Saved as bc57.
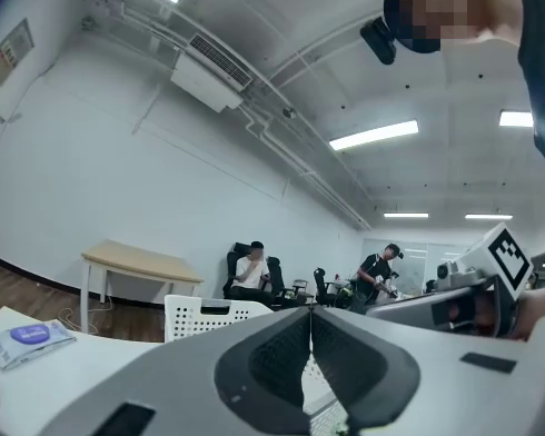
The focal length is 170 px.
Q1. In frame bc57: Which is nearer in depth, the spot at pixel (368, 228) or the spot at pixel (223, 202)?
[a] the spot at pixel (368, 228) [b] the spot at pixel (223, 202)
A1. b

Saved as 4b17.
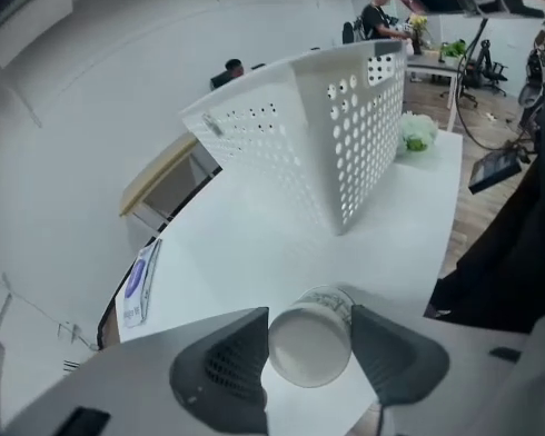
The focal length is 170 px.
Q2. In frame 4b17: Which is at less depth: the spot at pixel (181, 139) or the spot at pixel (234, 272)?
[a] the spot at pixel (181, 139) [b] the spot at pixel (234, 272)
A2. b

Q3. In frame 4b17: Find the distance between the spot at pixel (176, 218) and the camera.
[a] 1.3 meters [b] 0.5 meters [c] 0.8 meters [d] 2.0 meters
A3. b

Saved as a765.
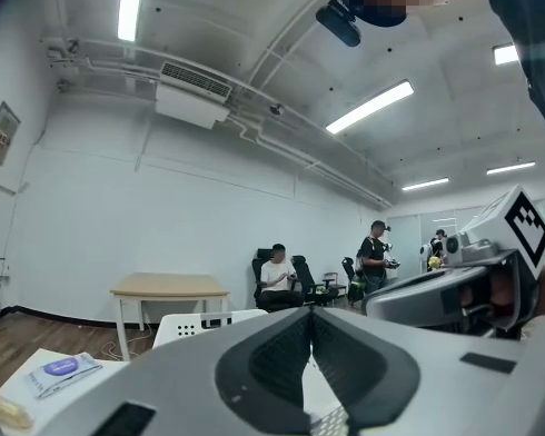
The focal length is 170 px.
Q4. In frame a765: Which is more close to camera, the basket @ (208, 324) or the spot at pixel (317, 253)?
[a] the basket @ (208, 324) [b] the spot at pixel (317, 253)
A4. a

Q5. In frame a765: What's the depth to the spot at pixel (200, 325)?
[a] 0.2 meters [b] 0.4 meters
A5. b

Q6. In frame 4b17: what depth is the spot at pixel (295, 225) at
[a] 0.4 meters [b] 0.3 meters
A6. b

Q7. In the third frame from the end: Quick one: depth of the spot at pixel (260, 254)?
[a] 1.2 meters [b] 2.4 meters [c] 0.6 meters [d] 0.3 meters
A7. b

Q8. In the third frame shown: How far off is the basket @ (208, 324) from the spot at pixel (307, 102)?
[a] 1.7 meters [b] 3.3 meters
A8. b

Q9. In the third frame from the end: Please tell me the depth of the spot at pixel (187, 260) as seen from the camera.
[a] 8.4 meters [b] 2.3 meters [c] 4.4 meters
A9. b

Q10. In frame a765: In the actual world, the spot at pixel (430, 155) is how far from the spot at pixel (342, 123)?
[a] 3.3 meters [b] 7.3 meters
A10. a

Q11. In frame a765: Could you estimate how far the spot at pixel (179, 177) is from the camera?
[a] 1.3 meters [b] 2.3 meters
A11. b

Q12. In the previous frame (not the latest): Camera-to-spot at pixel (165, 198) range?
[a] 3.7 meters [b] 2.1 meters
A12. b

